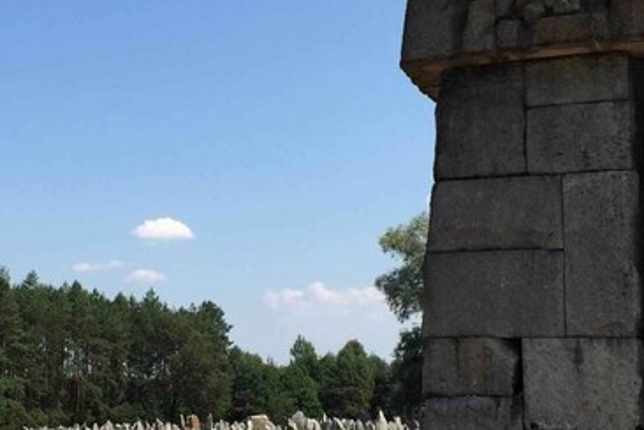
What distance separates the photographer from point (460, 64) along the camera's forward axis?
985 centimetres

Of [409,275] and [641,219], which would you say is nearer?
[641,219]

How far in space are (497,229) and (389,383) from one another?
169 feet

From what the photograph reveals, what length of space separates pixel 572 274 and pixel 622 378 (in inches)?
38.8

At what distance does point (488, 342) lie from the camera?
31.0 ft

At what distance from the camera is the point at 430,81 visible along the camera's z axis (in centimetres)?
1030

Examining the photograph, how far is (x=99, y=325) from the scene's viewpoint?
2408 inches

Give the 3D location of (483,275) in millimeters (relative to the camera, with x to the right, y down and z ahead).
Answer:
(1450, 563, 9550)

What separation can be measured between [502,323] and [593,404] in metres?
1.04

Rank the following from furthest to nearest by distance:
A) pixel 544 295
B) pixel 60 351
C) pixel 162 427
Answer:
pixel 60 351
pixel 162 427
pixel 544 295

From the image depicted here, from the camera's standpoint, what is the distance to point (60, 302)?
61.2 metres

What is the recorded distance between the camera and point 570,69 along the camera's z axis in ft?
31.9

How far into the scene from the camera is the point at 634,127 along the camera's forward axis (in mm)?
9535

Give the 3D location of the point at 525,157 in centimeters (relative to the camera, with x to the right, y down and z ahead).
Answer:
(183, -51, 968)

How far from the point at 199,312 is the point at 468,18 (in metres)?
61.0

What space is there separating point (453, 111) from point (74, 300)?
55.0 meters

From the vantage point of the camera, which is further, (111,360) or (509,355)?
(111,360)

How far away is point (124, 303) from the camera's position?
66127 millimetres

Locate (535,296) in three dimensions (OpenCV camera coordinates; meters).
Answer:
(1.89, 0.74, 9.40)

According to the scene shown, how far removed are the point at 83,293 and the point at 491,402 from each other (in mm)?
56903

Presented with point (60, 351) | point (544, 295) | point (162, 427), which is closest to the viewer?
point (544, 295)

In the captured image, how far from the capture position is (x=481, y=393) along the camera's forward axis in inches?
370

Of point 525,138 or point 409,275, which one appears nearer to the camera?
point 525,138
